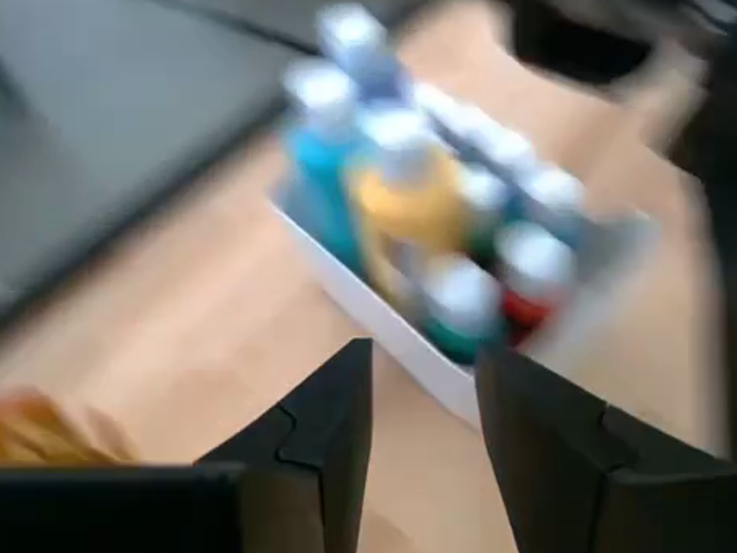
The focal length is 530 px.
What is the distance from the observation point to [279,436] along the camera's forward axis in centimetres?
6.7

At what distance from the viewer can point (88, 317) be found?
1.338 feet

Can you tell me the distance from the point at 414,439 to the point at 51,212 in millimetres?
1981

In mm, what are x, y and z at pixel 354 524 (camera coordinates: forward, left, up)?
(84, 2, -40)

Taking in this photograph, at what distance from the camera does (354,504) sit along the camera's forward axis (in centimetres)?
8.4

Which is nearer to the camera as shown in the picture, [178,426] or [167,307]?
[178,426]

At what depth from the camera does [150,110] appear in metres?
2.19

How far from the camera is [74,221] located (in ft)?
6.01

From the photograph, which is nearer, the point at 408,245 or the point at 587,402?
the point at 587,402

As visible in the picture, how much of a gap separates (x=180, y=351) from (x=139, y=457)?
0.07 metres

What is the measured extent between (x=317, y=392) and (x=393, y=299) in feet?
0.66

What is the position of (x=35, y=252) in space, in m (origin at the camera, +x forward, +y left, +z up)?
(1.772, 1.112, 0.082)

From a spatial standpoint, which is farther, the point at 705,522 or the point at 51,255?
the point at 51,255

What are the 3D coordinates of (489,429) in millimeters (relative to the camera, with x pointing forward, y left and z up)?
(96, -22, -28)

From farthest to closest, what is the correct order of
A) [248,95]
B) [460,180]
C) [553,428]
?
[248,95], [460,180], [553,428]

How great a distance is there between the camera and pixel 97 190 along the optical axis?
1921 millimetres

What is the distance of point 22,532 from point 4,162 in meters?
2.59

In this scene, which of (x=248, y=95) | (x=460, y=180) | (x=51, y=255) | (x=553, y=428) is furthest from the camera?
(x=248, y=95)

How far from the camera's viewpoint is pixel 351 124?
24.4 centimetres

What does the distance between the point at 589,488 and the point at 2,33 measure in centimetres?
373.1

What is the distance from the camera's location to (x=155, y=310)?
401mm

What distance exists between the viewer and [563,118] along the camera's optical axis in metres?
0.46

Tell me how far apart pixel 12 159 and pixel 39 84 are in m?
0.56
